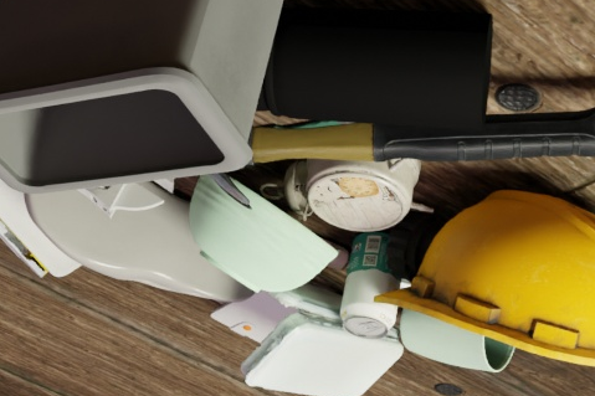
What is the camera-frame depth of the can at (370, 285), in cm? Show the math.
Edge pixels: (374, 232), (367, 338)
Actual size across the view ~ 10.5 cm
Size in pixels = sqrt((374 - 367)**2 + (338 - 232)**2) = 106 px
Focal length ~ 1140 px
Depth = focal length * actual size / size in pixels = 1140 * 10.5 / 106 = 112.9 cm
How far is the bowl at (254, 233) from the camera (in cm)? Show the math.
Edge pixels: (196, 183), (322, 271)
Actual size across the view ~ 14.4 cm
Size in pixels = sqrt((322 - 196)**2 + (271 - 183)**2) = 154 px
Depth = focal length * actual size / size in pixels = 1140 * 14.4 / 154 = 106.6 cm
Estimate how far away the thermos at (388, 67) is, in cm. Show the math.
Edge pixels: (267, 62), (490, 71)
Actual size across the view ~ 17.0 cm
Size in pixels = sqrt((490 - 267)**2 + (71 - 62)**2) = 223 px
Depth = focal length * actual size / size in pixels = 1140 * 17.0 / 223 = 86.9 cm
